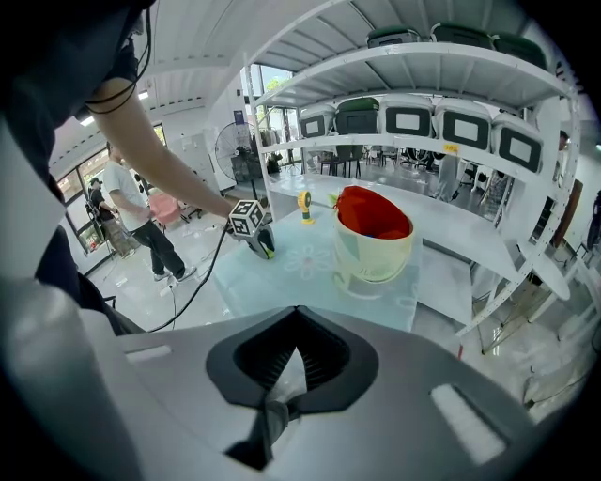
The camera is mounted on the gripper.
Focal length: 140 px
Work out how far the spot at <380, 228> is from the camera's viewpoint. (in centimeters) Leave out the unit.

36.5

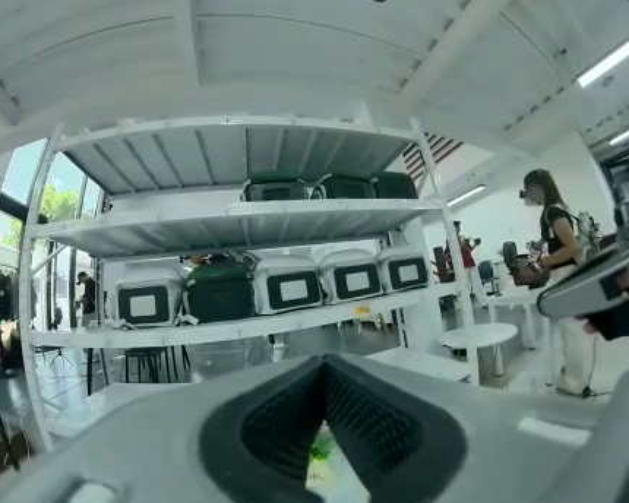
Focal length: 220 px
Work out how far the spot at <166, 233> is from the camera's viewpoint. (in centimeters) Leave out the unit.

94.2

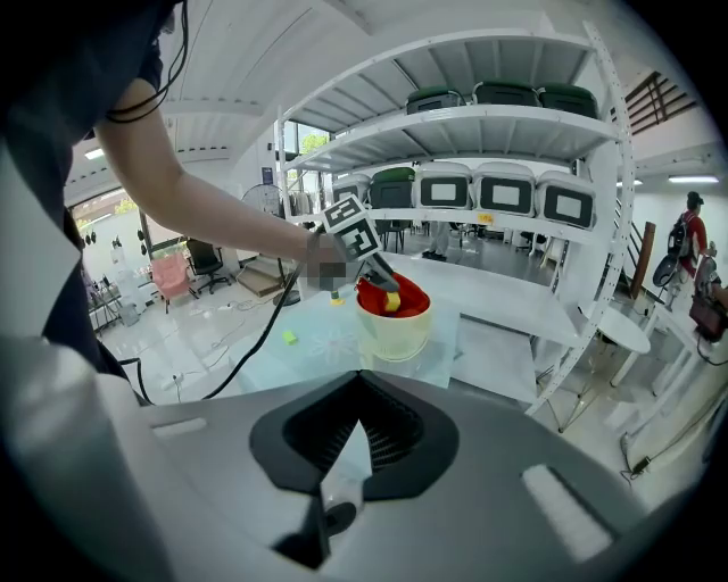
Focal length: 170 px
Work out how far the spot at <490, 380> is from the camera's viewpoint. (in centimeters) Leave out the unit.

50.0

